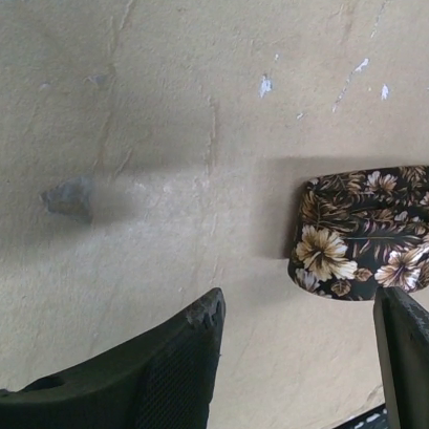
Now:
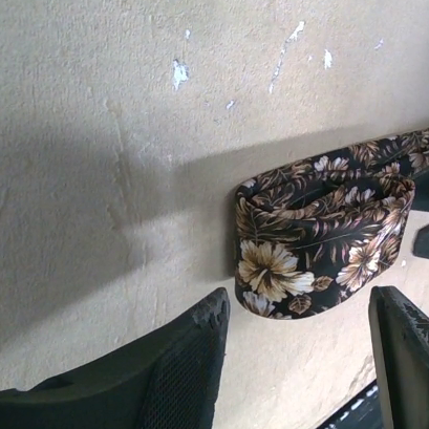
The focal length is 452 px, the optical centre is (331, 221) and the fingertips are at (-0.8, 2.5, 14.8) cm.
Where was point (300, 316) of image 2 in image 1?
[339, 298]
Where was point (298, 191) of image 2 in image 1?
[356, 203]
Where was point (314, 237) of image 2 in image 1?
[364, 232]
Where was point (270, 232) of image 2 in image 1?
[330, 221]
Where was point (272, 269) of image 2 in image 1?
[324, 251]
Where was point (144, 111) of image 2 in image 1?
[235, 110]
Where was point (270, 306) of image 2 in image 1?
[316, 284]
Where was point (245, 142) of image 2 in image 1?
[308, 147]
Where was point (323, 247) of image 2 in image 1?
[369, 243]
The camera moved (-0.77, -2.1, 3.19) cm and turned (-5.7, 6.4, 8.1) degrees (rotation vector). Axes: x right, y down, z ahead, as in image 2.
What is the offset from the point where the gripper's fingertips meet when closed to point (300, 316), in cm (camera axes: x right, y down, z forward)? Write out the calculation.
Same point in image 1: (339, 298)
Lens distortion: small
Corrected for the turn = (339, 298) rotated by (5.7, -6.4, -8.1) degrees = (296, 254)
Parallax in y = 254 - 316 = -62 px
Pixels from centre = 254 - 221 = 33 px
Depth = (focal length * move down - pixels from centre * move ahead) / parallax = (452 * (-2.1) - 33 * 3.19) / (-62) = (-949.2 - 105.27) / (-62) = -1054.47 / (-62) = 17.0 cm
Right of the camera = (x - centre x) * depth / focal length = (300 - 331) * 17.0 / 452 = -1.2 cm
Down from the camera = (y - centre y) * depth / focal length = (316 - 221) * 17.0 / 452 = 3.6 cm
From the fingertips = (right, down, depth) - fingertips = (-1.2, 3.6, 17.0) - (-0.8, 2.5, 14.8) = (-0.4, 1.1, 2.2) cm
Is that point where the fingertips would close? no
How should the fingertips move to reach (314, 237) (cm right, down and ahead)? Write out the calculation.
Same point in image 1: (364, 232)
Lens distortion: small
Corrected for the turn = (364, 232) rotated by (5.7, -6.4, -8.1) degrees = (312, 186)
Parallax in y = 186 - 237 = -51 px
Pixels from centre = 186 - 221 = -35 px
Depth = (focal length * move down - pixels from centre * move ahead) / parallax = (452 * (-2.1) - (-35) * 3.19) / (-51) = (-949.2 - (-111.65)) / (-51) = -837.55 / (-51) = 16.4 cm
Right of the camera = (x - centre x) * depth / focal length = (314 - 331) * 16.4 / 452 = -0.6 cm
Down from the camera = (y - centre y) * depth / focal length = (237 - 221) * 16.4 / 452 = 0.6 cm
From the fingertips = (right, down, depth) - fingertips = (-0.6, 0.6, 16.4) - (-0.8, 2.5, 14.8) = (0.2, -1.9, 1.6) cm
Is that point where the fingertips would close? no
